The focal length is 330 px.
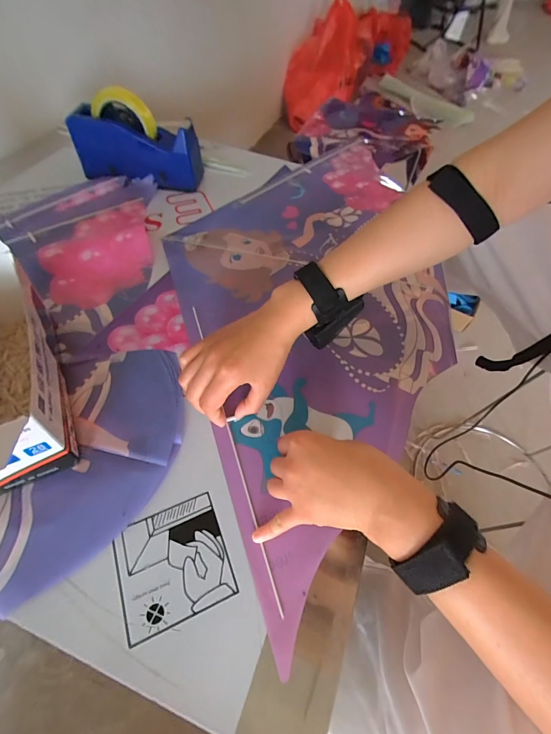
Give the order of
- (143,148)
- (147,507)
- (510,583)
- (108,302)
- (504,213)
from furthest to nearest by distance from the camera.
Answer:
(143,148), (108,302), (147,507), (504,213), (510,583)

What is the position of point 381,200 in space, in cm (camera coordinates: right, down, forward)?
(20.0, -31.5, 61.8)

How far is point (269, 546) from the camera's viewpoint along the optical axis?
12.06 inches

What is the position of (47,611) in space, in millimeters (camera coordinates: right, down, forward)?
(-187, 200, 268)

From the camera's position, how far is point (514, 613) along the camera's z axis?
182 millimetres

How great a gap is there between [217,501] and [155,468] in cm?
7.1

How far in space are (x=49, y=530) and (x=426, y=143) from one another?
3.583 ft

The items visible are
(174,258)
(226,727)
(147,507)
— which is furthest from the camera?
(174,258)

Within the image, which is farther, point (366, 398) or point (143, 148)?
point (143, 148)

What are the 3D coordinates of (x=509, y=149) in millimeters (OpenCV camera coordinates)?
(179, -167, 251)

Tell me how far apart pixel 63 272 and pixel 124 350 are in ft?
0.554

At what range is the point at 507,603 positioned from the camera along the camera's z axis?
0.185 metres

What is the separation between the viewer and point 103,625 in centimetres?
26.7

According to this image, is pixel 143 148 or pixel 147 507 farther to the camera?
pixel 143 148

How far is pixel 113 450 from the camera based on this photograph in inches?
13.23

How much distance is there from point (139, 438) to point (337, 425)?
0.216 meters

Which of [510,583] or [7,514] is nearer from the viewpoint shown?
[510,583]

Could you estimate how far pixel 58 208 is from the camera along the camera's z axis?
1.791ft

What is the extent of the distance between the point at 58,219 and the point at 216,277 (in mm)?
291

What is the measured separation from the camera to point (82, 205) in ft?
1.823

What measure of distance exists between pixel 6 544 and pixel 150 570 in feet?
0.420

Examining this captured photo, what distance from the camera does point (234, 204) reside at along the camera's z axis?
0.589m

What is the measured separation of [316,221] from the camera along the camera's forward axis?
0.575 metres
